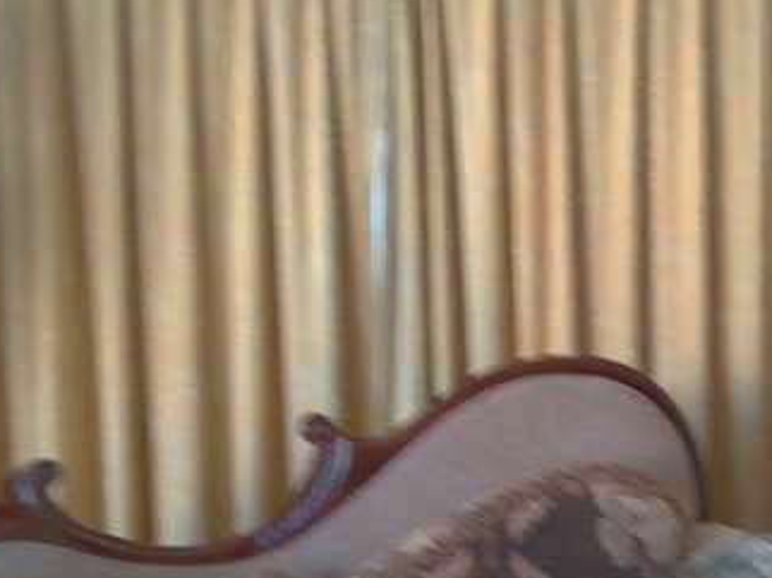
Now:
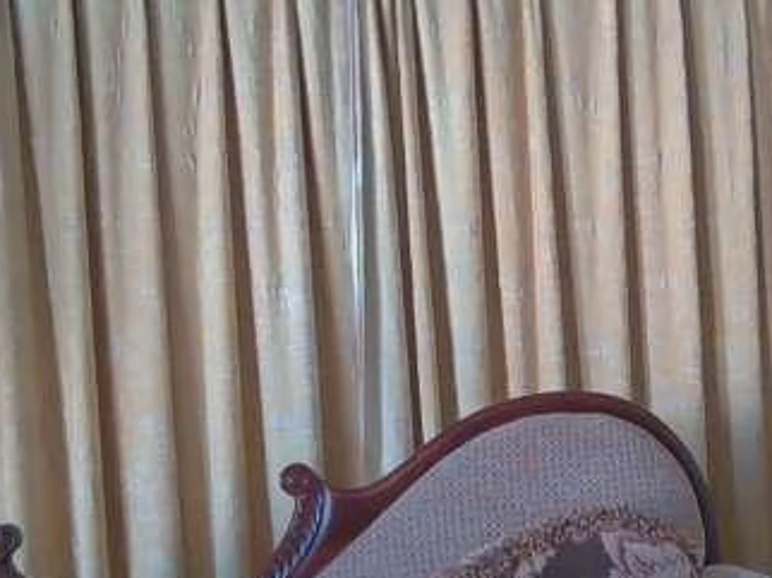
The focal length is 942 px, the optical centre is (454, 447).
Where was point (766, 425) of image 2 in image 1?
[764, 394]
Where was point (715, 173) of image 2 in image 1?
[727, 152]
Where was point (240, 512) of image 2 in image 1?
[262, 456]
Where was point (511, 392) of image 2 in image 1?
[521, 354]
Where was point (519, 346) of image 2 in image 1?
[530, 312]
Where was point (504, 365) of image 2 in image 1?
[515, 329]
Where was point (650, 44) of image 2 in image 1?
[670, 24]
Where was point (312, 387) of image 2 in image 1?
[333, 344]
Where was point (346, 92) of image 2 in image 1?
[374, 62]
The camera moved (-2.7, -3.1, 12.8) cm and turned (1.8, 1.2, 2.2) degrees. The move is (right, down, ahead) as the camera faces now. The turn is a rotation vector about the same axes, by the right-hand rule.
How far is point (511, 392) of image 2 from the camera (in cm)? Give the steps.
In image 1: (521, 354)
Lens distortion: small
With the camera's turn undone = (521, 354) rotated by (-1.8, -1.2, -2.2) degrees = (498, 382)
Disparity in x = 498 - 511 = -13 px
Pixels from centre = 498 - 454 = 44 px
Depth = (focal length * move right - pixels from centre * move ahead) / disparity = (942 * (-2.7) - 44 * 12.8) / (-13) = (-2543.4 - 563.2) / (-13) = -3106.6 / (-13) = 239.0 cm
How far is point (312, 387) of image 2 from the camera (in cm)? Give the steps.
In image 1: (333, 344)
Lens distortion: small
With the camera's turn undone = (333, 344) rotated by (-1.8, -1.2, -2.2) degrees = (310, 379)
Disparity in y = 379 - 387 = -8 px, too small to triangulate
Depth by eye: about 229.7 cm
